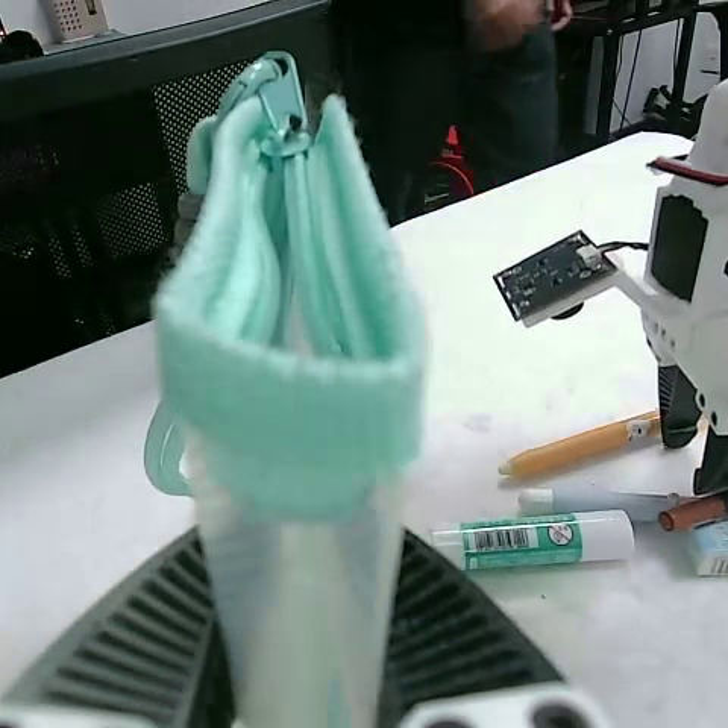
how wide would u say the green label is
~1.7 cm

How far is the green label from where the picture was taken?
~27.9 cm

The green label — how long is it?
~4.7 cm

